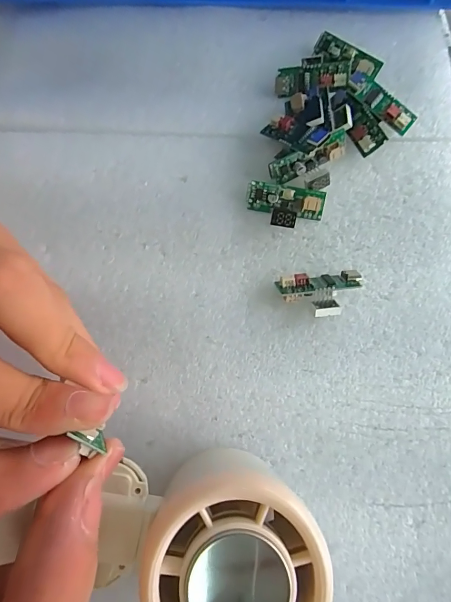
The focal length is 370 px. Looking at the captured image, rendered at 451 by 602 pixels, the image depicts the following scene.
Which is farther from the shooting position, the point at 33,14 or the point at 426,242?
the point at 33,14

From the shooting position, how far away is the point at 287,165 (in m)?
0.187

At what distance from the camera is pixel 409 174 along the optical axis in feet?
0.653

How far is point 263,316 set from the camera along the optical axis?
17.7cm

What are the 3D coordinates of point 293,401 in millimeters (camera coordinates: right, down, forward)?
(31, 45, 167)

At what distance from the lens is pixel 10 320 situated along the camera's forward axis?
0.099m

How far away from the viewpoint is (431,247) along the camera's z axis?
19.1 cm

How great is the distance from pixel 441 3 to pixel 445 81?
6.0 cm

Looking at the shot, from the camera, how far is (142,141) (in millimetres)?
199

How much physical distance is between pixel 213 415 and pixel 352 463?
0.064 meters

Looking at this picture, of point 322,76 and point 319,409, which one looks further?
point 322,76

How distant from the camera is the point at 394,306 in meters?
0.182

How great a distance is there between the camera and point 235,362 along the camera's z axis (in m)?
0.170

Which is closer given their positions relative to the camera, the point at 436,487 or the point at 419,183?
the point at 436,487

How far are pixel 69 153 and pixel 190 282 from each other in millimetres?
95

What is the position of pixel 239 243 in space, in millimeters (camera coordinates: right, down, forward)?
(7, -29, 187)

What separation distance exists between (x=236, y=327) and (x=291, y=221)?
5.7cm

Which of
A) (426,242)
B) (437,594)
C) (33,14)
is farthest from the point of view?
(33,14)

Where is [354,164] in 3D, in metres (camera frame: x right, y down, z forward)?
(0.069, -0.072, 0.201)

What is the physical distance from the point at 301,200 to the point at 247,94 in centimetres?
7.5

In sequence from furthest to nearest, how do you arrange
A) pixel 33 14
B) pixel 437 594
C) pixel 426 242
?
1. pixel 33 14
2. pixel 426 242
3. pixel 437 594

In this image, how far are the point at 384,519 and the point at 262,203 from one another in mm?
154

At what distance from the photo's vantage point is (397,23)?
0.231m
